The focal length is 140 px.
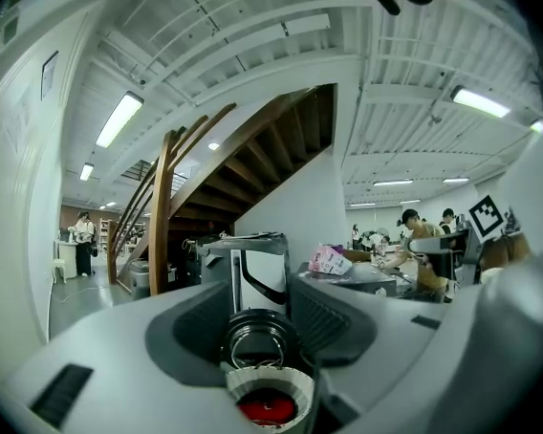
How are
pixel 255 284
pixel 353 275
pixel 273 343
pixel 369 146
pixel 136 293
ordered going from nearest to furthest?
1. pixel 273 343
2. pixel 353 275
3. pixel 255 284
4. pixel 136 293
5. pixel 369 146

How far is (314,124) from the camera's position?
1.509 metres

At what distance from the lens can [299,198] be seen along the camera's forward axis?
7.244 ft

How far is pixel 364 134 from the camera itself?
74.04 inches

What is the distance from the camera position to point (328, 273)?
88.2 cm

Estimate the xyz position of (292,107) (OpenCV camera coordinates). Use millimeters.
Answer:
(197, -958, 1070)

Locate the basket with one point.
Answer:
[269, 381]

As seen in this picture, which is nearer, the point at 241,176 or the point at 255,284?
the point at 255,284

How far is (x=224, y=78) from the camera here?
1015 mm

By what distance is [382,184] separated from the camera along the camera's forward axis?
3142mm

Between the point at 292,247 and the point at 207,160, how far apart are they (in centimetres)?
166.7

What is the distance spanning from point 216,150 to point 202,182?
33.2cm

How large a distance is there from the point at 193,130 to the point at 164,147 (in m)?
0.450

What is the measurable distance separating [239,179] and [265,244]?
0.938m

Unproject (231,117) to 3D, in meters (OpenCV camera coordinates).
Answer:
(-0.400, -1.044, 1.268)

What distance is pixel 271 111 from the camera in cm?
108.4

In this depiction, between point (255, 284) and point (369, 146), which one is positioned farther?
point (369, 146)

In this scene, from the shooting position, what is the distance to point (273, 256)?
3.351ft
